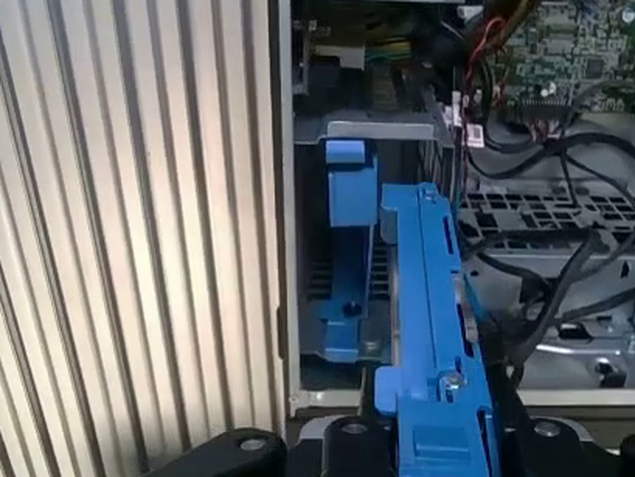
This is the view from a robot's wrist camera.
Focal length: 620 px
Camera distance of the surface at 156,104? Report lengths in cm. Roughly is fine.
About 43 centimetres from the camera.
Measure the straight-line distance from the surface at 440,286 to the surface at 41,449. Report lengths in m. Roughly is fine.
Straight line: 0.53 metres.
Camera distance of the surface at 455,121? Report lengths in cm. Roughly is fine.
I'd estimate 34 centimetres.
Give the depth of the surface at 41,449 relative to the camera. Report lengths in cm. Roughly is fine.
That's 60 centimetres.
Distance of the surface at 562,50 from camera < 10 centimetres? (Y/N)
N.
